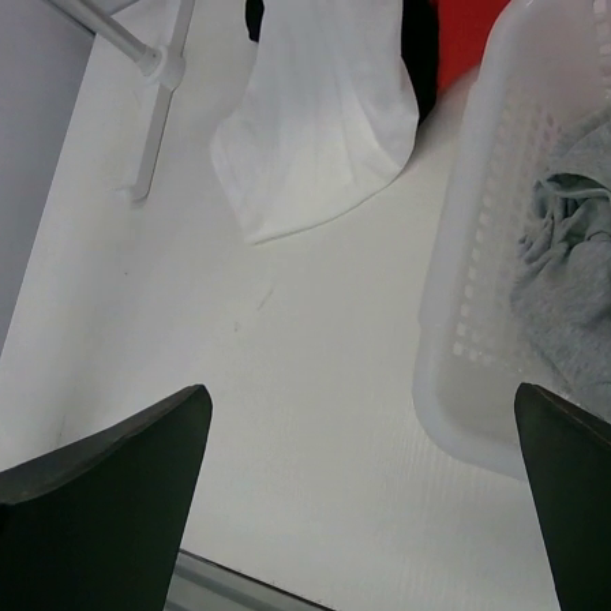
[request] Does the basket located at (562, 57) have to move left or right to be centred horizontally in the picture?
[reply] Left
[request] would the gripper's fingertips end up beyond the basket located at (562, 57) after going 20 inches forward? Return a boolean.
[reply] True
